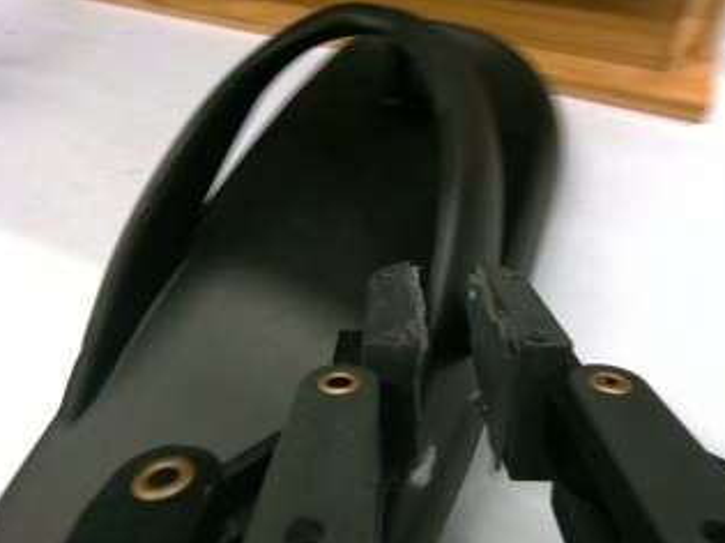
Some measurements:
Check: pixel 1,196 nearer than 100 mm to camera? No.
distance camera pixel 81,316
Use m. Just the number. 0.175
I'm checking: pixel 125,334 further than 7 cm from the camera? Yes.
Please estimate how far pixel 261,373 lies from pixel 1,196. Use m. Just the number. 0.170
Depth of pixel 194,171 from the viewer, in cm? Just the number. 16.2
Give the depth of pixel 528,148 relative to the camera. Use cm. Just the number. 17.4
